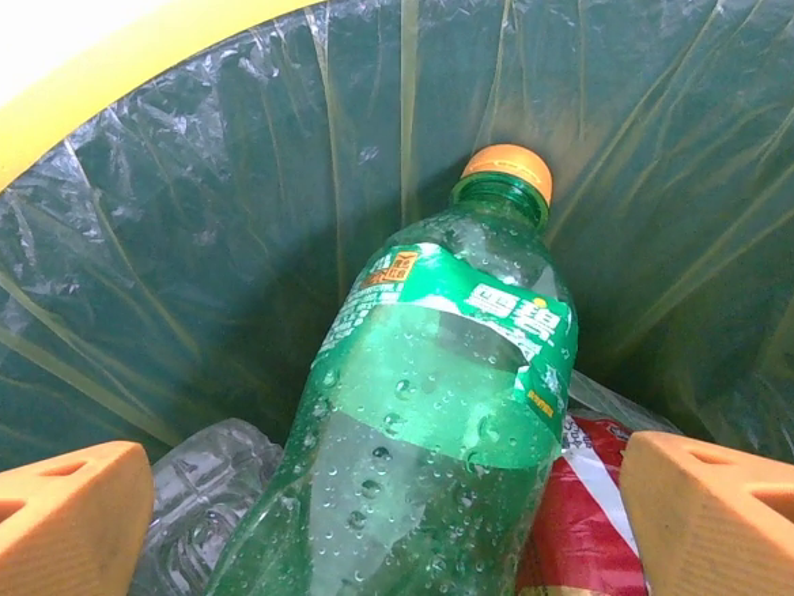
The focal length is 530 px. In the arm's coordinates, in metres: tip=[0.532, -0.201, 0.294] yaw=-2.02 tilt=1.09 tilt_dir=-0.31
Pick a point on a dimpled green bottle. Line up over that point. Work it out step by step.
Dimpled green bottle: at (450, 406)
Where the gripper would land: (391, 470)
Gap right in the picture ≈ 0.012 m
Gap up in the picture ≈ 0.014 m
Picture right, in the arm's axes = (cos(yaw), sin(yaw)) = (cos(-2.02), sin(-2.02)) = (-0.434, -0.901)
Picture up, in the arm's axes = (-sin(yaw), cos(yaw)) = (0.901, -0.434)
Move = gap right * picture right + gap up * picture up = 0.012 * (-0.434, -0.901) + 0.014 * (0.901, -0.434) = (0.007, -0.017) m
Goal = tip + move = (0.532, -0.201) + (0.007, -0.017) = (0.539, -0.218) m
Distance to move = sqrt(0.007^2 + (-0.017)^2) = 0.018 m
Lined up already (within 0.02 m)? 0.018 < 0.02, so yes
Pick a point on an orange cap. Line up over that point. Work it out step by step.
Orange cap: at (510, 168)
Where the gripper would land: (391, 470)
Gap right in the picture ≈ 0.034 m
Gap up in the picture ≈ 0.094 m
Picture right, in the arm's axes = (cos(yaw), sin(yaw)) = (cos(-2.02), sin(-2.02)) = (-0.434, -0.901)
Picture up, in the arm's axes = (-sin(yaw), cos(yaw)) = (0.901, -0.434)
Move = gap right * picture right + gap up * picture up = 0.034 * (-0.434, -0.901) + 0.094 * (0.901, -0.434) = (0.070, -0.071) m
Goal = tip + move = (0.532, -0.201) + (0.070, -0.071) = (0.602, -0.272) m
Distance to move = sqrt(0.070^2 + (-0.071)^2) = 0.100 m
Lined up already (within 0.02 m)? 0.100 >= 0.02, so no
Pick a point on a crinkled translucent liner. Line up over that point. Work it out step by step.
Crinkled translucent liner: at (219, 215)
Where the gripper would land: (391, 470)
Gap right in the picture ≈ -0.061 m
Gap up in the picture ≈ 0.090 m
Picture right, in the arm's axes = (cos(yaw), sin(yaw)) = (cos(-2.02), sin(-2.02)) = (-0.434, -0.901)
Picture up, in the arm's axes = (-sin(yaw), cos(yaw)) = (0.901, -0.434)
Move = gap right * picture right + gap up * picture up = -0.061 * (-0.434, -0.901) + 0.090 * (0.901, -0.434) = (0.108, 0.016) m
Goal = tip + move = (0.532, -0.201) + (0.108, 0.016) = (0.640, -0.185) m
Distance to move = sqrt(0.108^2 + 0.016^2) = 0.109 m
Lined up already (within 0.02 m)? 0.109 >= 0.02, so no
